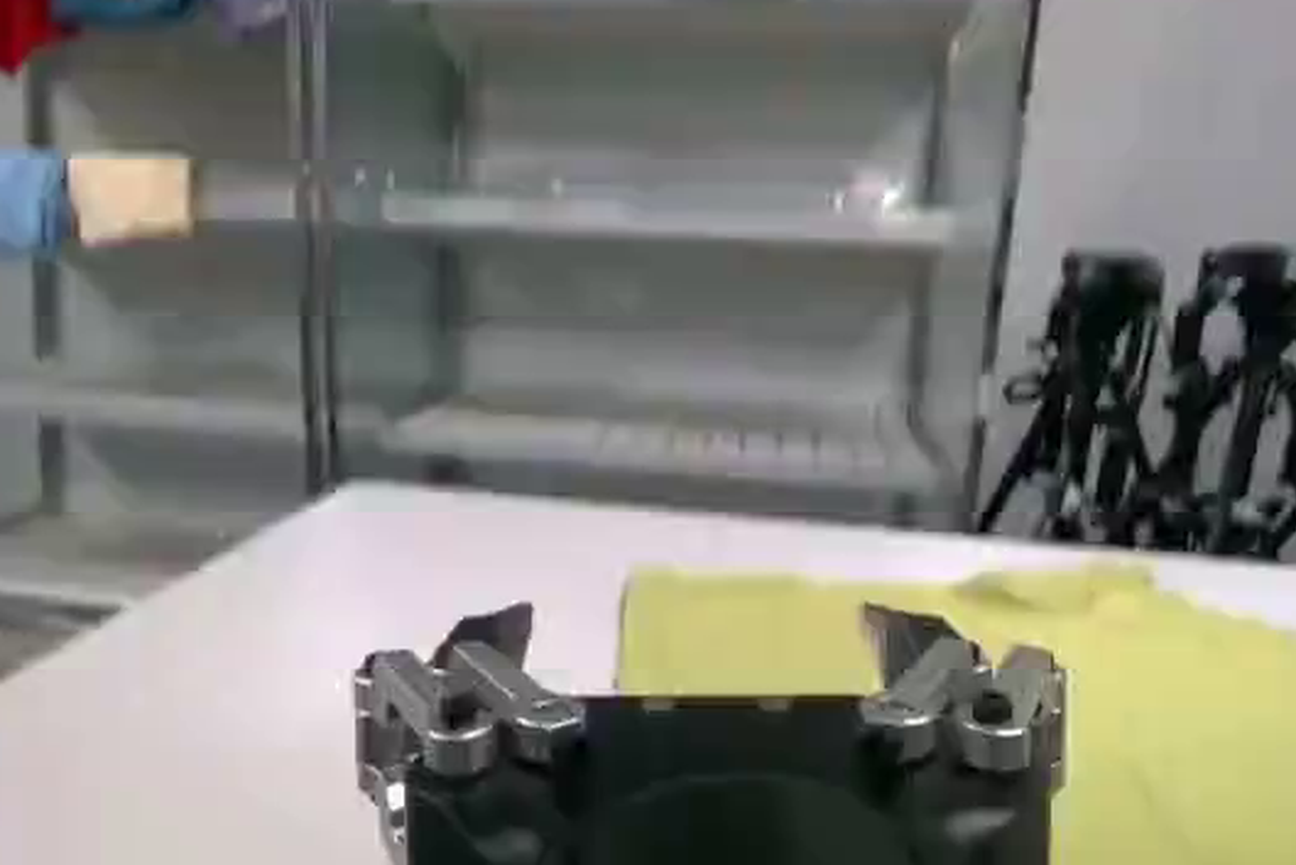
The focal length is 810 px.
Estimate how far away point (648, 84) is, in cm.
155.9
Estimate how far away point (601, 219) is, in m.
1.218
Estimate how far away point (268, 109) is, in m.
1.640
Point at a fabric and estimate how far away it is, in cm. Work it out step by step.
Position in the image: (128, 189)
Endpoints: (128, 155), (128, 238)
Size in the image = 238 - 155 = 83 px
Real size ≈ 13.5 cm
Depth = focal length × real size / size in the image = 810 × 13.5 / 83 = 131.7 cm
